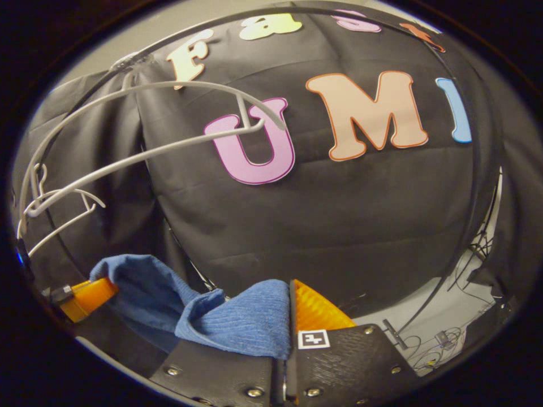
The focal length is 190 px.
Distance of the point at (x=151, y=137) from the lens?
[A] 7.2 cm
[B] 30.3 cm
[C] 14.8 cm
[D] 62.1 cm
[D]
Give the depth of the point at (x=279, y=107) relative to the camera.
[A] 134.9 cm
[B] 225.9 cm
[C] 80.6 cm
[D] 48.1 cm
[D]
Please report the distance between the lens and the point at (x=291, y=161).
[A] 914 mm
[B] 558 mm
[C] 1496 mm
[B]
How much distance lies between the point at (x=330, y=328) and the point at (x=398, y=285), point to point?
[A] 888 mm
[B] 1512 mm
[A]
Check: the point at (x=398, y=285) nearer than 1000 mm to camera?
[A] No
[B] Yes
[B]
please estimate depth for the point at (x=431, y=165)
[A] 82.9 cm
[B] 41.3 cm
[B]
